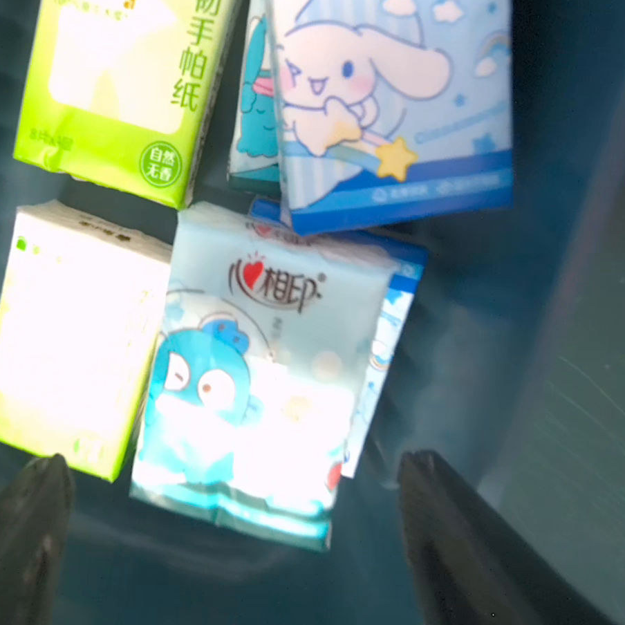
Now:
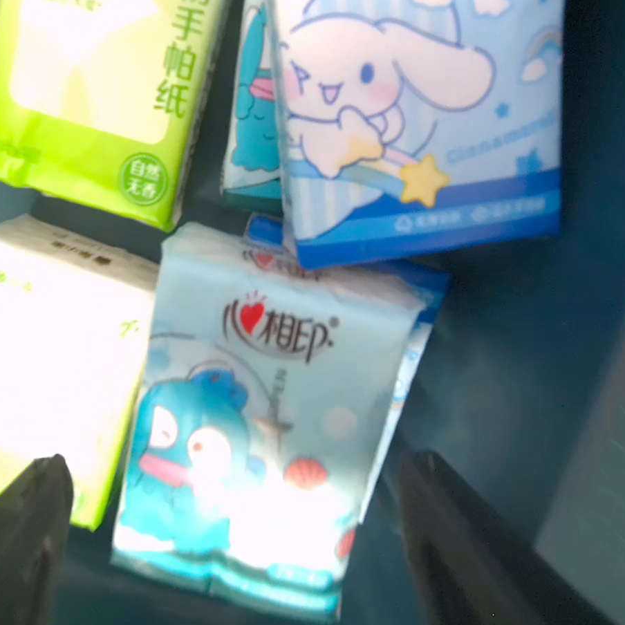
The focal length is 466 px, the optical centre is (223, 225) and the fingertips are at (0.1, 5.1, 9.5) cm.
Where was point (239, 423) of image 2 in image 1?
[242, 366]
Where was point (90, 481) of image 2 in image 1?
[110, 433]
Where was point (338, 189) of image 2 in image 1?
[325, 165]
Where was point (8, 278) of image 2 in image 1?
[42, 251]
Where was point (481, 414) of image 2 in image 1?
[454, 370]
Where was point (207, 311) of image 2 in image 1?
[215, 269]
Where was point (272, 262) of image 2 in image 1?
[271, 232]
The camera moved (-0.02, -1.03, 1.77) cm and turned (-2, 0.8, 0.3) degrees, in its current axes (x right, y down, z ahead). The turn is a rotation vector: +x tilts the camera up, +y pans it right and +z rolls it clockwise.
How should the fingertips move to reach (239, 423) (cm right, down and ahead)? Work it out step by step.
In image 1: (242, 366)
Lens distortion: small
Without the rotation = (242, 366) rotated by (2, -0.8, -0.3) degrees = (236, 348)
Disparity in y = 348 − 423 = -75 px
Pixels from centre = 348 − 225 = 123 px
Depth = (focal length × move down − pixels from centre × move ahead) / disparity = (466 × (-1.03) − 123 × 1.77) / (-75) = (-479.98 − 217.71) / (-75) = -697.69 / (-75) = 9.3 cm
Right of the camera ≈ 0.3 cm
Down from the camera ≈ 3.7 cm
From the fingertips = (right, down, depth) − fingertips = (0.3, 3.7, 9.3) − (0.1, 5.1, 9.5) = (0.2, -1.4, -0.2) cm
Is that point where the fingertips would close? maybe
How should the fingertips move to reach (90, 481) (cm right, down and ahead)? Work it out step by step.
In image 1: (110, 433)
Lens distortion: small
Without the rotation = (110, 433) rotated by (2, -0.8, -0.3) degrees = (106, 415)
Disparity in y = 415 − 481 = -66 px
Pixels from centre = 415 − 225 = 190 px
Depth = (focal length × move down − pixels from centre × move ahead) / disparity = (466 × (-1.03) − 190 × 1.77) / (-66) = (-479.98 − 336.3) / (-66) = -816.28 / (-66) = 12.4 cm
Right of the camera ≈ -3.5 cm
Down from the camera ≈ 6.4 cm
From the fingertips = (right, down, depth) − fingertips = (-3.5, 6.4, 12.4) − (0.1, 5.1, 9.5) = (-3.6, 1.3, 2.9) cm
Is that point where the fingertips would close? no
